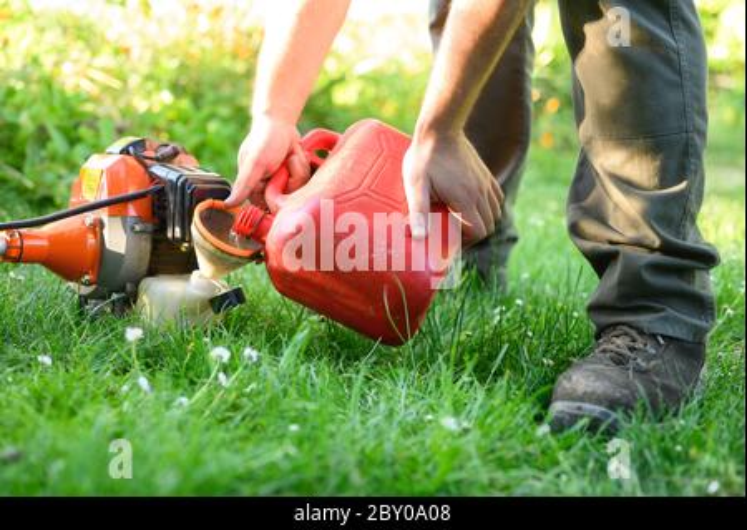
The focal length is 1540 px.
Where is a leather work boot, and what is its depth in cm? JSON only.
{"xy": [626, 377], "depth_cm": 214.1}
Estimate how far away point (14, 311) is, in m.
2.408
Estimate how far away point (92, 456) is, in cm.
181.2
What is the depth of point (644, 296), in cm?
220.5
